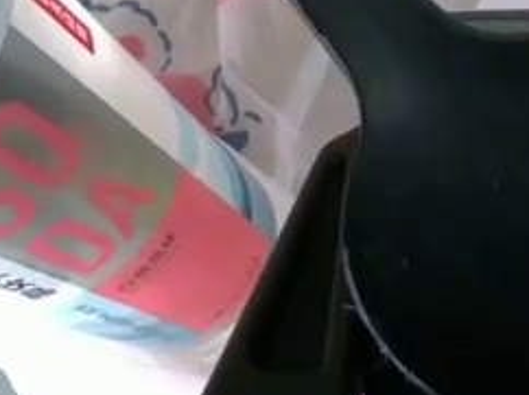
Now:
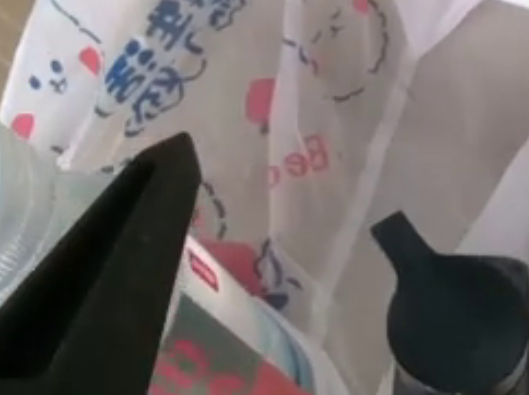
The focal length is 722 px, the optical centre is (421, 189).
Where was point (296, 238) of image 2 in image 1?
[252, 64]
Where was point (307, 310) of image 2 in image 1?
[271, 149]
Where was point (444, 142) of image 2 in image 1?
out of view
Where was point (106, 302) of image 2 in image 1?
on the gripper
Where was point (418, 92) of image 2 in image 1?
out of view
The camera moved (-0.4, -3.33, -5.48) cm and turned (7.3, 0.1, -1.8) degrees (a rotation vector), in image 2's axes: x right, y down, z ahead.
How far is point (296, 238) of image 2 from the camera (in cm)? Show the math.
In image 1: (252, 64)
Lens distortion: small
Corrected for the turn = (252, 64) rotated by (-7.3, -0.1, 1.8) degrees = (256, 152)
Disparity in y = 152 − 238 = -86 px
Pixels from centre = 152 − 189 = -37 px
Depth = (focal length × move down − pixels from centre × move ahead) ÷ disparity = (722 × (-3.33) − (-37) × (-5.48)) ÷ (-86) = (-2404.26 − 202.76) ÷ (-86) = -2607.02 ÷ (-86) = 30.3 cm
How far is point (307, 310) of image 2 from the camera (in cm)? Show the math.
In image 1: (271, 149)
Lens distortion: small
Corrected for the turn = (271, 149) rotated by (-7.3, -0.1, 1.8) degrees = (269, 236)
Disparity in y = 236 − 310 = -74 px
Pixels from centre = 236 − 189 = 47 px
Depth = (focal length × move down − pixels from centre × move ahead) ÷ disparity = (722 × (-3.33) − 47 × (-5.48)) ÷ (-74) = (-2404.26 − (-257.56)) ÷ (-74) = -2146.7 ÷ (-74) = 29.0 cm
